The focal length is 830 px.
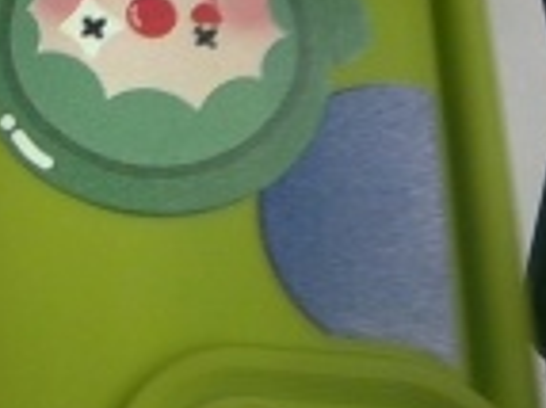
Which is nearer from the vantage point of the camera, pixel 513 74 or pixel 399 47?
pixel 399 47

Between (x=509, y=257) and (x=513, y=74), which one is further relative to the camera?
(x=513, y=74)

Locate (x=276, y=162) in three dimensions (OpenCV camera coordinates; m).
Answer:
(0.000, -0.004, 0.086)

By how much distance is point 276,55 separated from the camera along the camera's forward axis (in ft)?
0.297

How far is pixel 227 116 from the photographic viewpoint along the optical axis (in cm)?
8.7

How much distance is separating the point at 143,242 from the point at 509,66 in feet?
0.474

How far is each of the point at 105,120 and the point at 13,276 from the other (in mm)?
19

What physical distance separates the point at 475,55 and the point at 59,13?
0.044 m

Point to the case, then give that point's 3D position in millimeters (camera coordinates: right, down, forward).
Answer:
[150, 242], at (-12, 4, 80)

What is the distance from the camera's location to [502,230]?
3.47 inches

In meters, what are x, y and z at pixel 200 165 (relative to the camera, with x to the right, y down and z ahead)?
(-0.007, -0.004, 0.084)

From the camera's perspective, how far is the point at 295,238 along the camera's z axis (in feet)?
0.277

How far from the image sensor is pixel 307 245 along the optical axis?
85 mm

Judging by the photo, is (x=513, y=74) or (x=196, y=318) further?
(x=513, y=74)

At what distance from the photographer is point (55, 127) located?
0.082m

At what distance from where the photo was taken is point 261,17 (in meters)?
0.091

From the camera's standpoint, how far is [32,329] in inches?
2.94

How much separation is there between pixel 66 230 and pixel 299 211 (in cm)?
2.3
